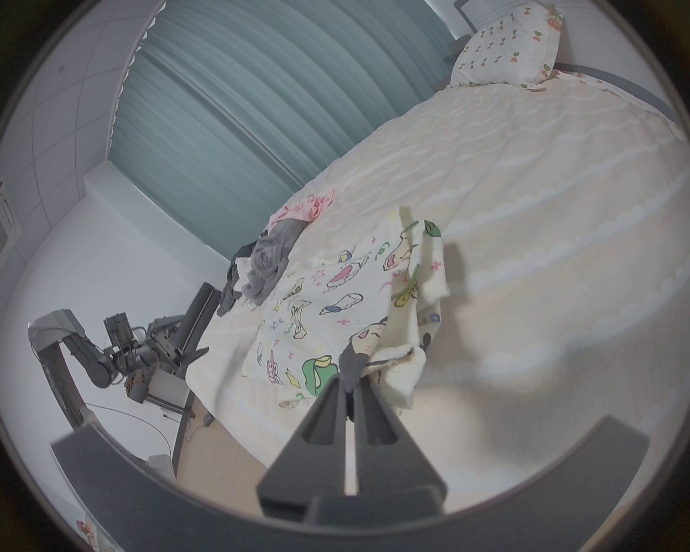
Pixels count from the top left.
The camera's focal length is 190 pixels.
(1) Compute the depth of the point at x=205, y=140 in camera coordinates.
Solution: Close to 1203 millimeters.
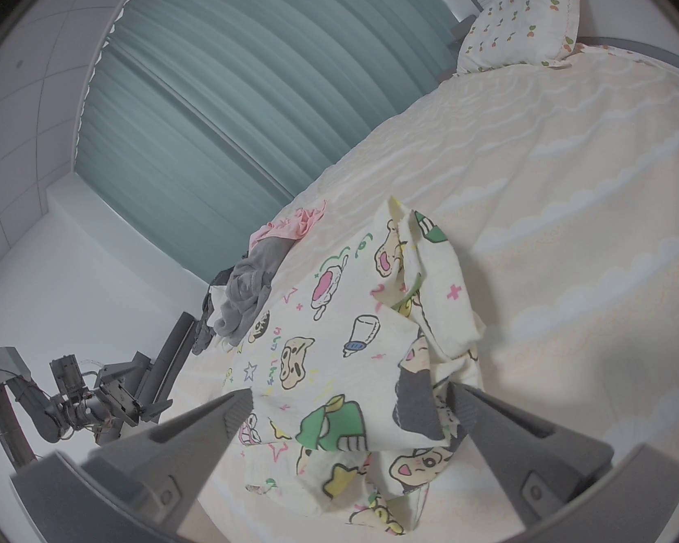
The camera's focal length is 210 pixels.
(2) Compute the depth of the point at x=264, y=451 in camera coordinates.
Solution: Close to 140 millimeters.
